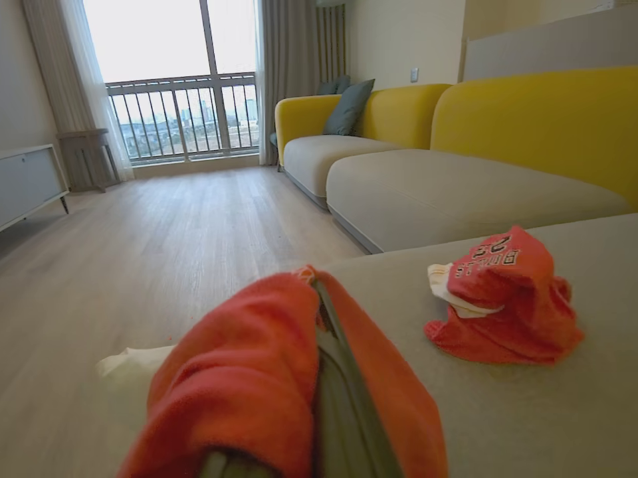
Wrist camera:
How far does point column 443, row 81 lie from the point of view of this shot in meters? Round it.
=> Estimated at 2.1 metres.
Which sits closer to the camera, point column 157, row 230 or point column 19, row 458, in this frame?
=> Should be point column 19, row 458.
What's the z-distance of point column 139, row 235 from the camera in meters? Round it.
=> Its depth is about 1.8 metres.
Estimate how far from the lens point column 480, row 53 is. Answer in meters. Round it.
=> Approximately 1.8 metres.
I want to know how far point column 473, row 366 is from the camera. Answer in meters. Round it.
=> Point column 473, row 366 sits about 0.3 metres away.
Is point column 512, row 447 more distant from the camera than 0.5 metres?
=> no
